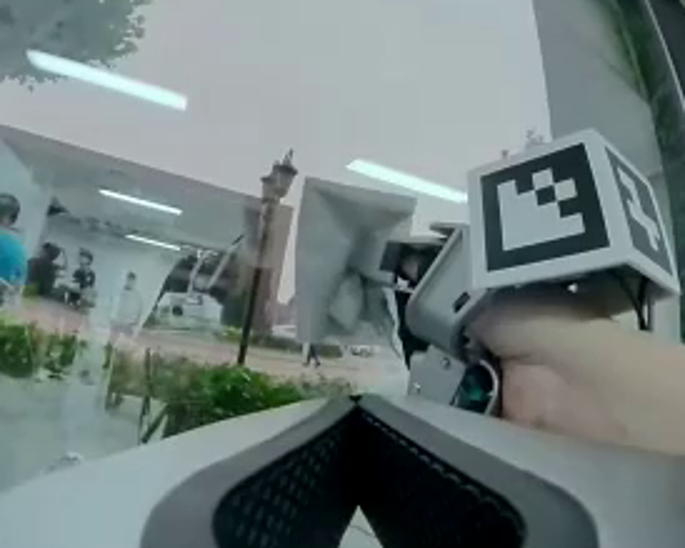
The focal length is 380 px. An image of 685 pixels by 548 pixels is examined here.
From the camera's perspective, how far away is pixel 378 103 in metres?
0.682

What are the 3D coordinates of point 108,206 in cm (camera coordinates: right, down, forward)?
(-35.5, -9.4, 51.3)

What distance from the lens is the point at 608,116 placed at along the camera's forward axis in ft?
3.003

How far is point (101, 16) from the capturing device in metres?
0.499

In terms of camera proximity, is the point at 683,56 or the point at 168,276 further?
the point at 683,56

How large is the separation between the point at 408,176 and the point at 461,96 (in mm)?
256

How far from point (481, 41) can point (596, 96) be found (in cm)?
44.0

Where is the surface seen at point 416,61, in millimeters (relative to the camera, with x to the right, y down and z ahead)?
(160, -453, 720)

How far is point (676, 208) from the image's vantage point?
83.6 cm

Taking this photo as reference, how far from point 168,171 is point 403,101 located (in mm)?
468

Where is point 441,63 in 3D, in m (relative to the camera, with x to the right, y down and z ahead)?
(0.222, -0.463, 0.742)

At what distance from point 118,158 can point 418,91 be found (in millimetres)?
585

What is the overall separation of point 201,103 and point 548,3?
1.091 m

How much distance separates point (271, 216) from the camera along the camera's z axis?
0.595 m

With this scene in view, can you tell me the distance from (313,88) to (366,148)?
0.149 metres

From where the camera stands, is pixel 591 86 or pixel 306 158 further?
pixel 591 86

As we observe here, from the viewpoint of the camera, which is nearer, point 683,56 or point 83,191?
point 83,191

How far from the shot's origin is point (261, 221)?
0.589m

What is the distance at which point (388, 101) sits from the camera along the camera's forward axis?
27.13 inches

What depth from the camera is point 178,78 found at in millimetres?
547

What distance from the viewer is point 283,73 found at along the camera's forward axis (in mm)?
613
